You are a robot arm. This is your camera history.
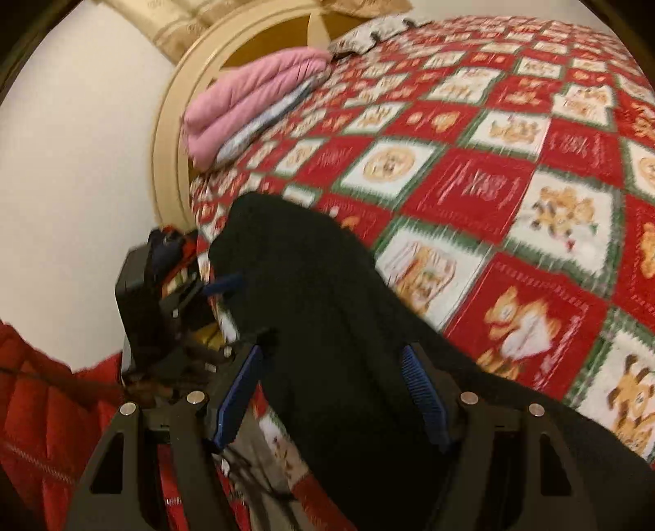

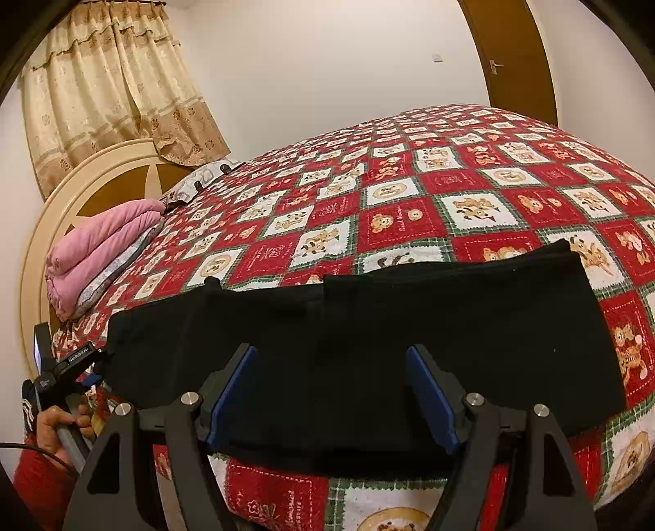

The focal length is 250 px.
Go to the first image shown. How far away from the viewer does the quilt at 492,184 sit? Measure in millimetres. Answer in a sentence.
The quilt at 492,184 has a depth from the camera of 155 mm.
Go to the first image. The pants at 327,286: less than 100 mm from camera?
nope
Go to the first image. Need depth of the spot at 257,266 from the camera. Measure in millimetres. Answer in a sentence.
The photo places the spot at 257,266 at a depth of 266 mm.
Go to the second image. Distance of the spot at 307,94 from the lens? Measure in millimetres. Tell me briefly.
The spot at 307,94 sits 1773 mm from the camera.
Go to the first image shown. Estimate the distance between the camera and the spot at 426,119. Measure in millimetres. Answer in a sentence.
The distance between the lens and the spot at 426,119 is 234 mm.
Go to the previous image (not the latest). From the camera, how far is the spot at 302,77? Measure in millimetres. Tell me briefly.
The spot at 302,77 sits 610 mm from the camera.
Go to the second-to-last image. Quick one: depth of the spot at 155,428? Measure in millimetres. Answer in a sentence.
Along the camera's viewing axis, the spot at 155,428 is 56 mm out.
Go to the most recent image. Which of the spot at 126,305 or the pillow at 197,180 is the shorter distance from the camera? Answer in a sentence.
Weighing the spot at 126,305 against the pillow at 197,180 for camera distance, the nearer is the spot at 126,305.
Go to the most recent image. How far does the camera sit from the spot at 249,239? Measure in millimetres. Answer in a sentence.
The distance from the camera to the spot at 249,239 is 390 mm.
